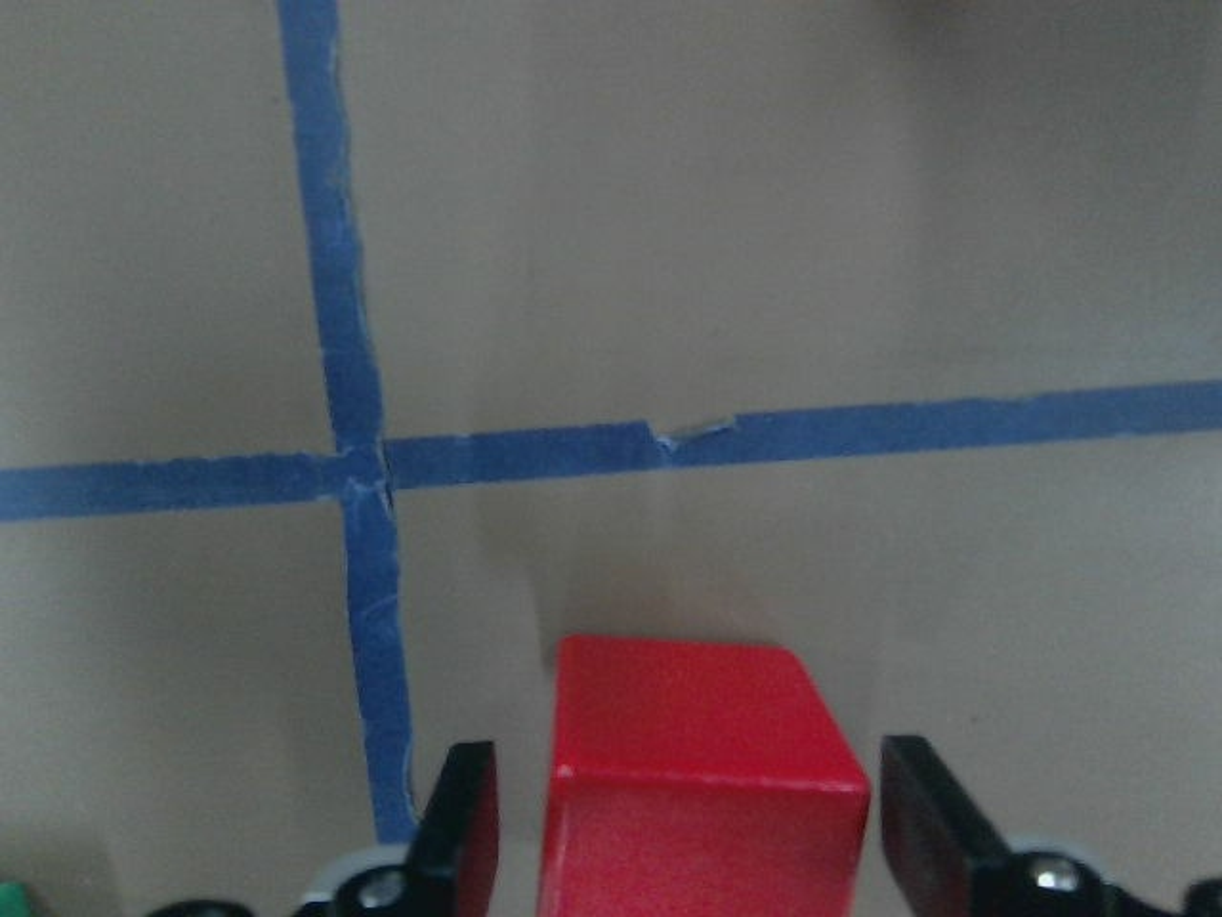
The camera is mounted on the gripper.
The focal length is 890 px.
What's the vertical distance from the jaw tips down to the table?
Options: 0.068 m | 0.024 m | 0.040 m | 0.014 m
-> 0.024 m
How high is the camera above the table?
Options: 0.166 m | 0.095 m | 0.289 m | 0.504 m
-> 0.166 m
